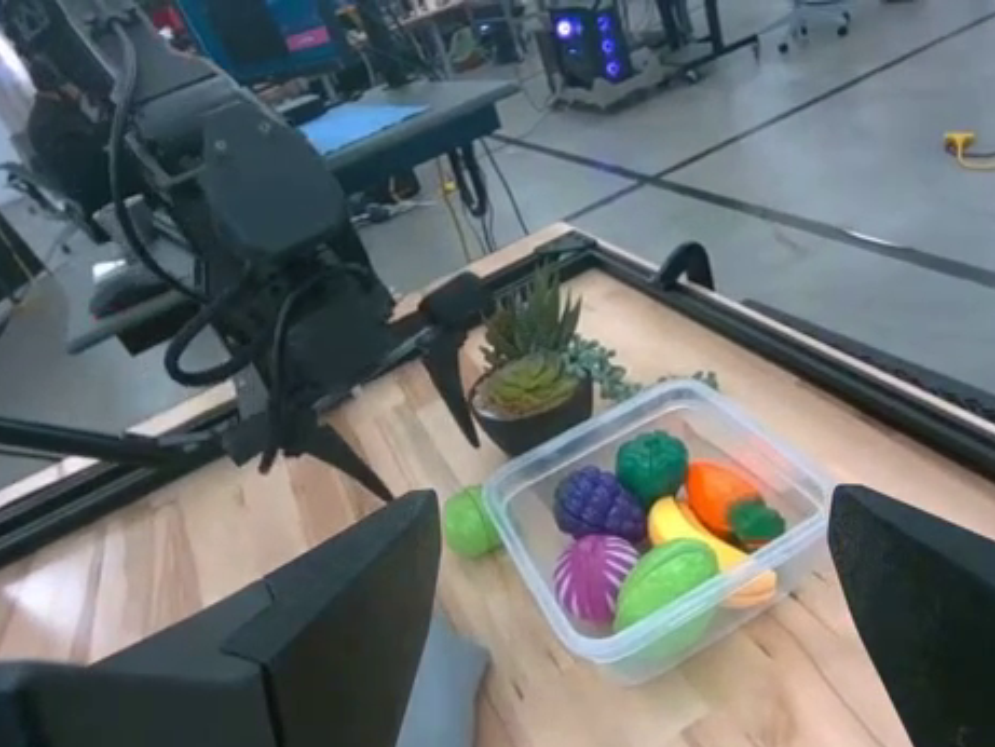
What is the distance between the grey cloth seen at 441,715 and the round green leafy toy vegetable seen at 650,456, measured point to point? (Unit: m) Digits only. 0.199
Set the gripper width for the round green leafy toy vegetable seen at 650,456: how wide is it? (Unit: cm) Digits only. 4.7
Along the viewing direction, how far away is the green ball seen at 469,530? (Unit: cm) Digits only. 48.5
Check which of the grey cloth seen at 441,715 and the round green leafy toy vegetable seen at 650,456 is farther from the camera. round green leafy toy vegetable
